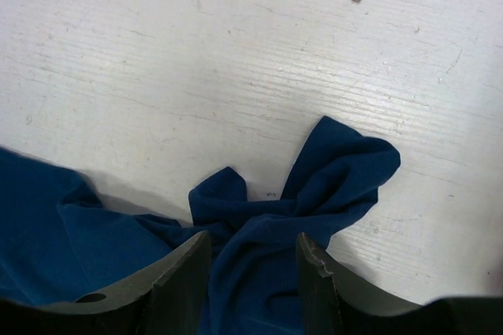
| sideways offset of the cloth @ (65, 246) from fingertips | left by 5.9 in |
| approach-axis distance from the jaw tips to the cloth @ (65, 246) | 1.9 in |
